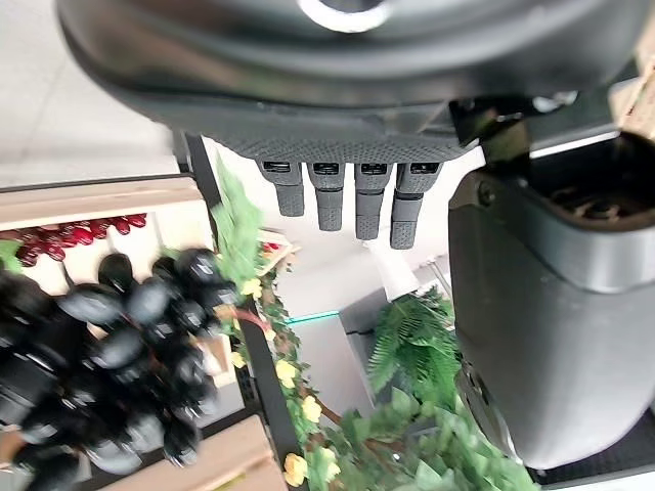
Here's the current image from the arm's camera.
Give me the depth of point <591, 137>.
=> I'd say 2.1 in.
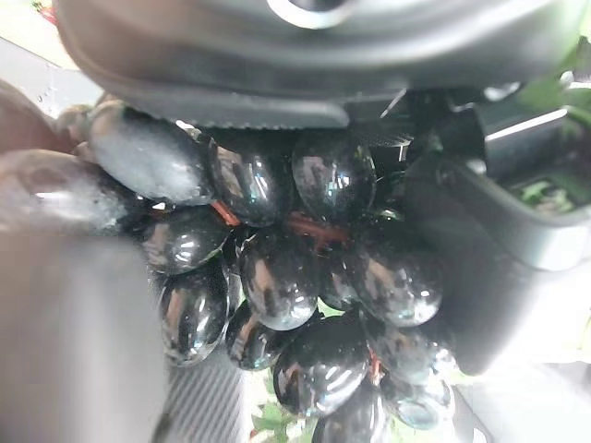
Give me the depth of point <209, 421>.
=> I'd say 3.9 in.
